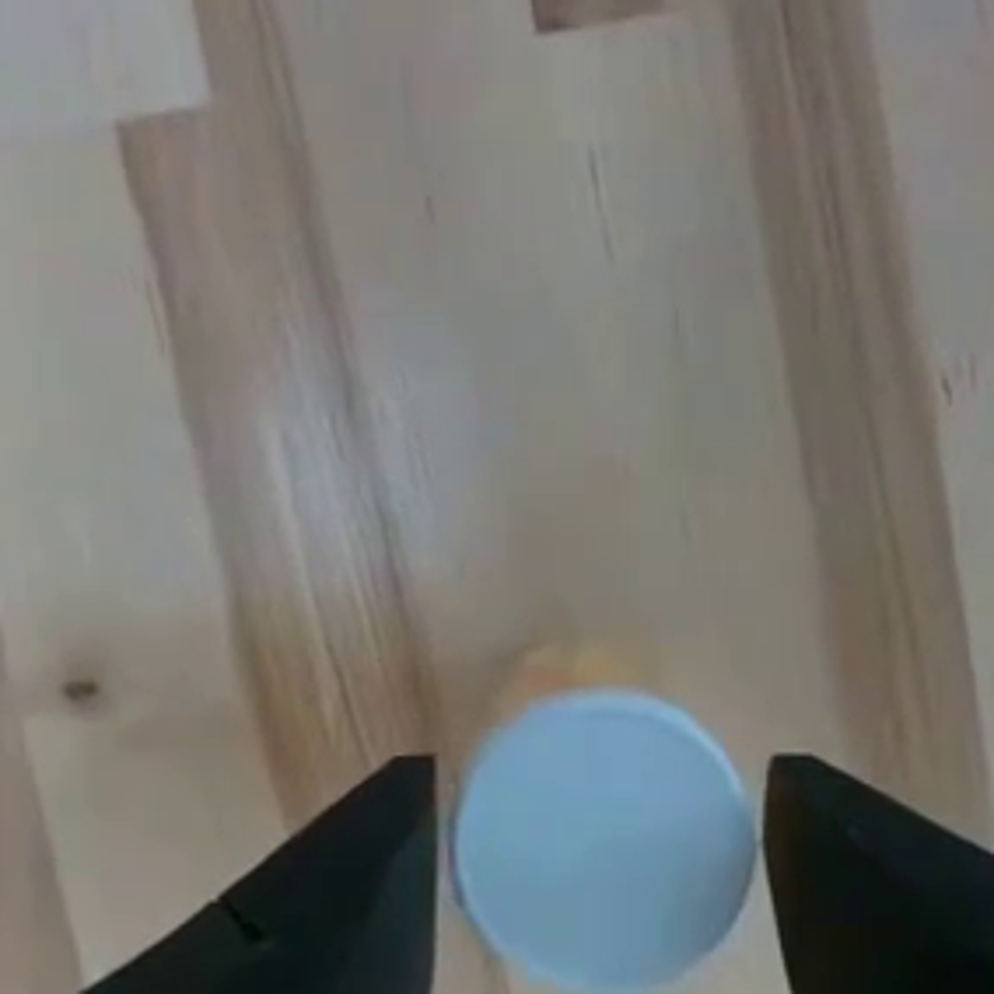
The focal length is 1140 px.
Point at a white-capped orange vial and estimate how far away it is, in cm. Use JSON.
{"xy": [603, 834], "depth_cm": 9.5}
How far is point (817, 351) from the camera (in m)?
0.153
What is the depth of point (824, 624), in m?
0.156
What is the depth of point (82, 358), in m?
0.153
